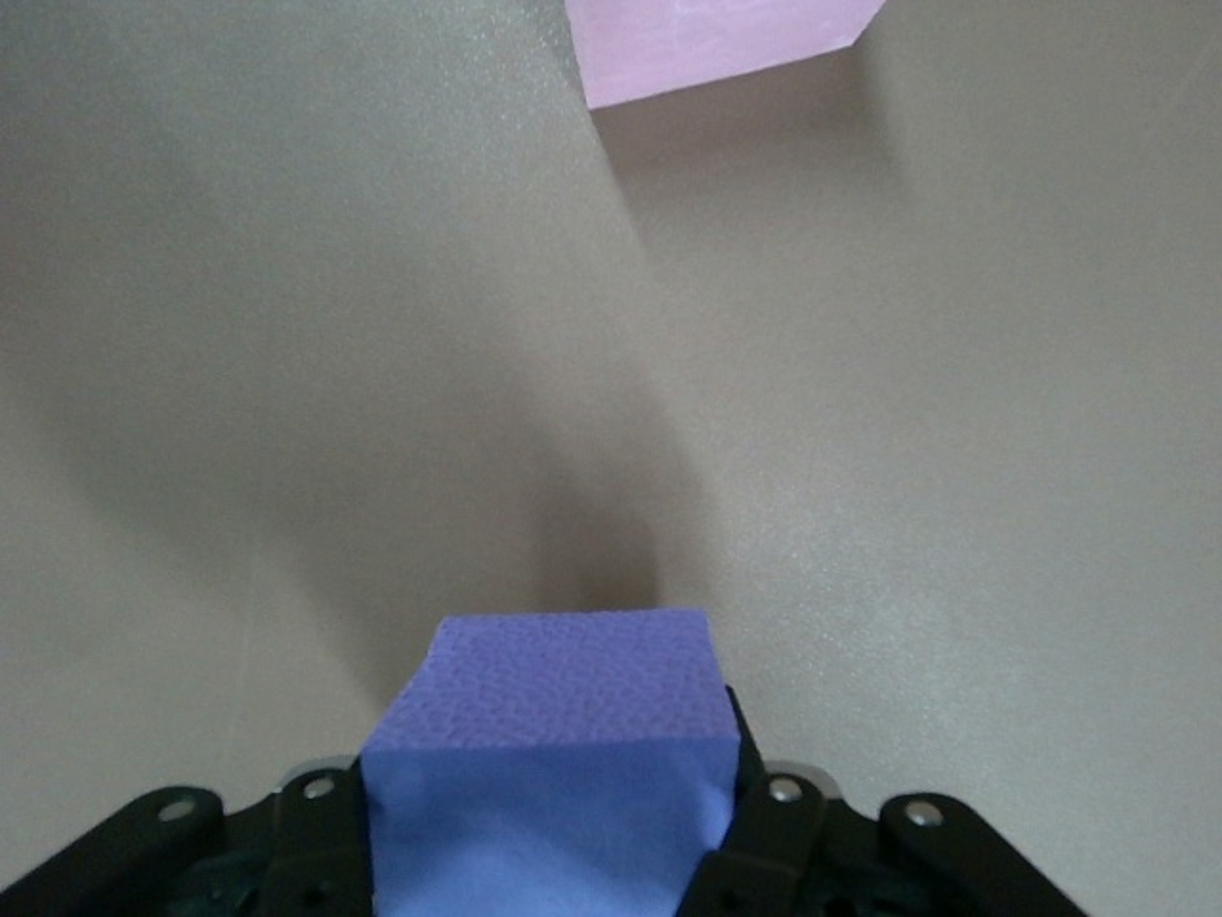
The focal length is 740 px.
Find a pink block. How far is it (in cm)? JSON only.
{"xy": [642, 48], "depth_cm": 14.5}
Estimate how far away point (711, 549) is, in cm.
18.8
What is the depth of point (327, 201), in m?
0.175
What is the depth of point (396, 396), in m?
0.182
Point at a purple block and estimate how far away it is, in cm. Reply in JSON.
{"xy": [548, 768], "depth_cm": 11.3}
